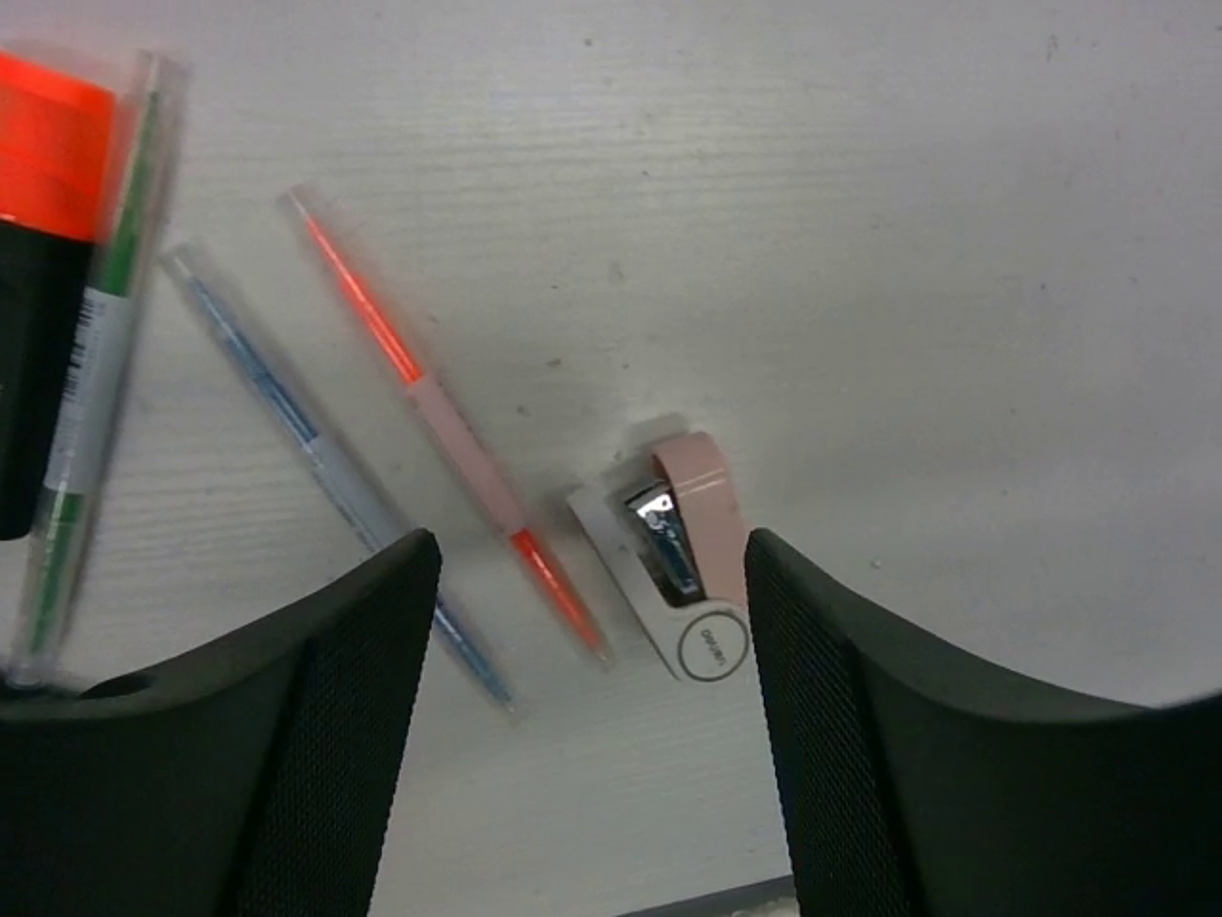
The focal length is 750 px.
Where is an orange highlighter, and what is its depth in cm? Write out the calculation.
Position in the image: (455, 440)
Edge pixels: (288, 191), (609, 664)
Size in pixels = √((609 - 288)² + (664 - 191)²) = 572 px
True size ≈ 15.0 cm
Depth = focal length × true size / size in pixels = 750 × 15.0 / 572 = 19.7 cm
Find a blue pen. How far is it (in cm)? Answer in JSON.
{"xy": [379, 526], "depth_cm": 19.5}
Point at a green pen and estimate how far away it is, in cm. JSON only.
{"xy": [69, 495], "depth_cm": 17.4}
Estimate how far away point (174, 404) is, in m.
0.177
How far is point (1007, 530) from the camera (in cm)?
24.4
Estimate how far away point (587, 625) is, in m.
0.214
